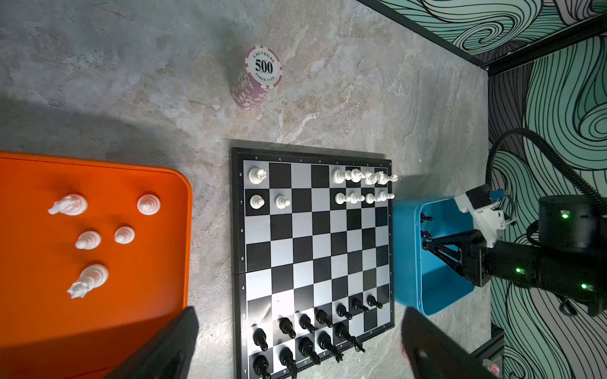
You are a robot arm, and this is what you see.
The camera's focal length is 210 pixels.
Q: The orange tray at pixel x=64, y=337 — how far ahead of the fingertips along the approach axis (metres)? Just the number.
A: 0.06
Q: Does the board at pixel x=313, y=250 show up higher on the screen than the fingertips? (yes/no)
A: yes
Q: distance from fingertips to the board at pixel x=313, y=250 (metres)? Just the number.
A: 0.21
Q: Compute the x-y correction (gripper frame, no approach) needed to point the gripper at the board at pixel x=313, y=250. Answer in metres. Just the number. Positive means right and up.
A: 0.02, -0.11
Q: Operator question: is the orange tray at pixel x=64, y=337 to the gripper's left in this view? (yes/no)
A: yes
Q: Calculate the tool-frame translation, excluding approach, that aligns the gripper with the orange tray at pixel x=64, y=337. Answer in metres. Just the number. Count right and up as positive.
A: -0.21, -0.11
